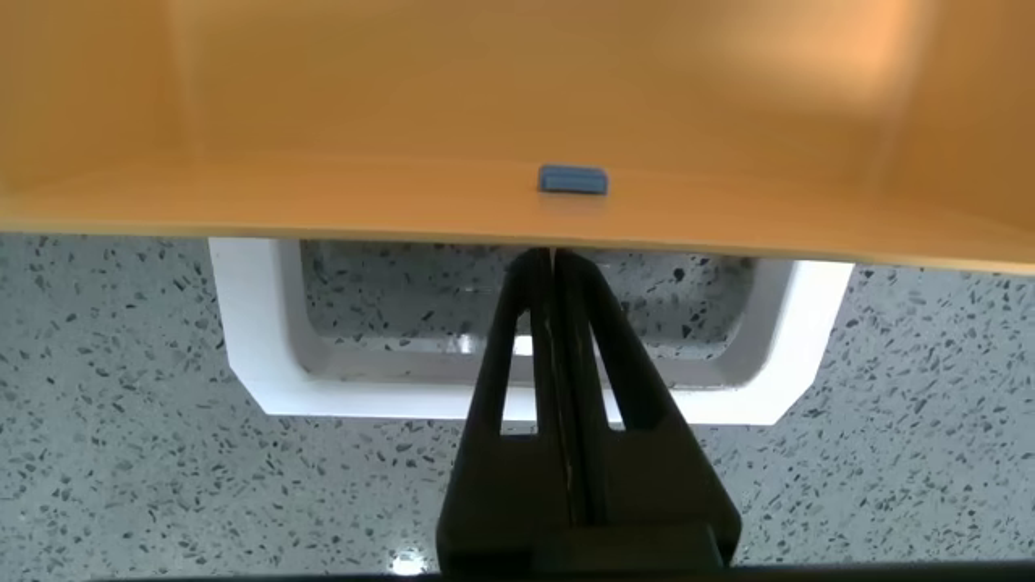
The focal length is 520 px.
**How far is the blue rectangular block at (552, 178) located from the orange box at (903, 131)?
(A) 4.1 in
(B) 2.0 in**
(A)

